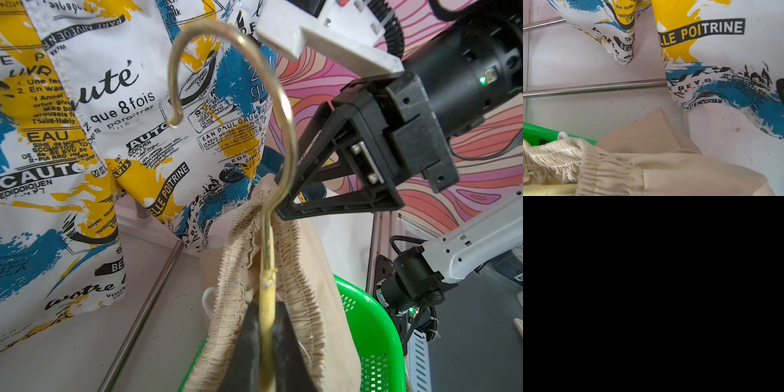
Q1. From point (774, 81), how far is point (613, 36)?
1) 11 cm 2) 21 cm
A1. 2

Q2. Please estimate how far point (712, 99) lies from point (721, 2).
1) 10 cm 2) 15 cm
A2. 2

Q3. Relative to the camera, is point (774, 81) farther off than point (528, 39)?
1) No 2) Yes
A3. 1

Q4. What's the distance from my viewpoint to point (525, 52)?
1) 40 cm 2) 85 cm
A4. 1

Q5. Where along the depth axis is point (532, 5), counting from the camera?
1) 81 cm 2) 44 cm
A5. 2

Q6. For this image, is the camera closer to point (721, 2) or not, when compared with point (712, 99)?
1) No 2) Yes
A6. 2

